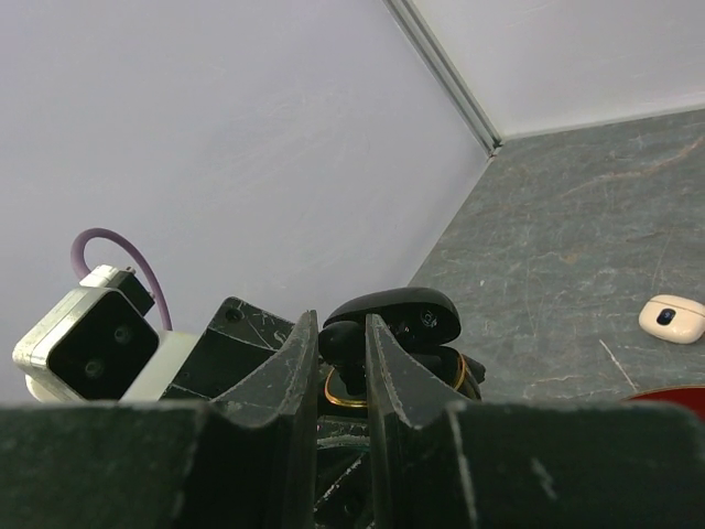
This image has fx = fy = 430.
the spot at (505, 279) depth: 62 centimetres
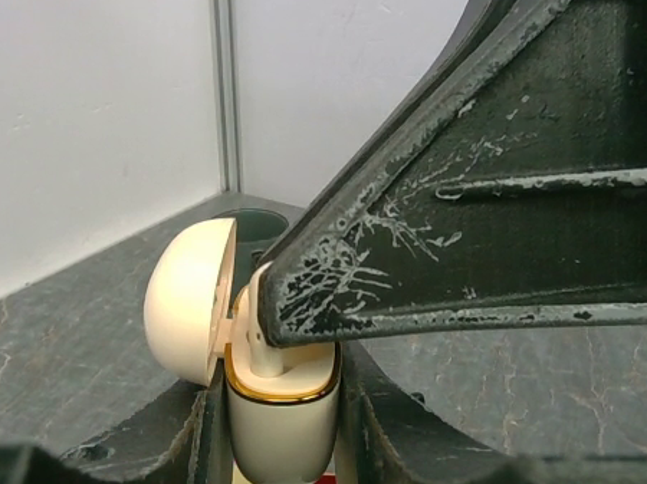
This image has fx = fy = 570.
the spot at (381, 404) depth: 10 centimetres
